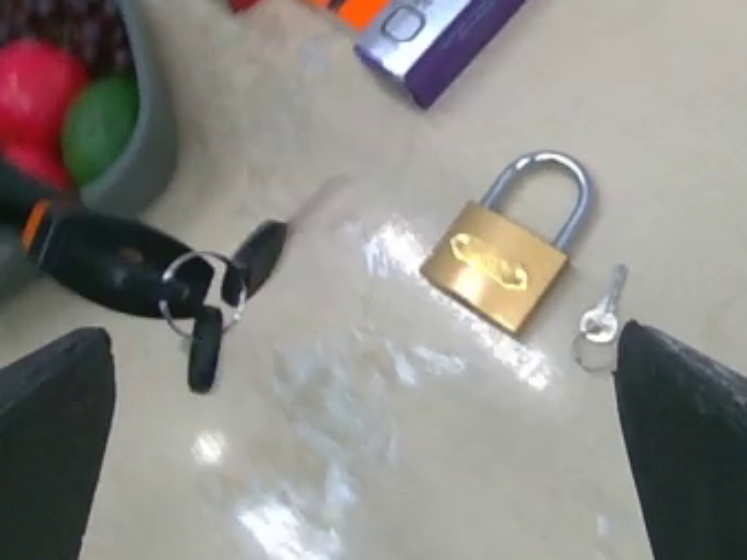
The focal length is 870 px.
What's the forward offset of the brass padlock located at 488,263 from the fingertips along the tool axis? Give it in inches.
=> 8.1in more.
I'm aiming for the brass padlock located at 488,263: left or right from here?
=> The brass padlock located at 488,263? right.
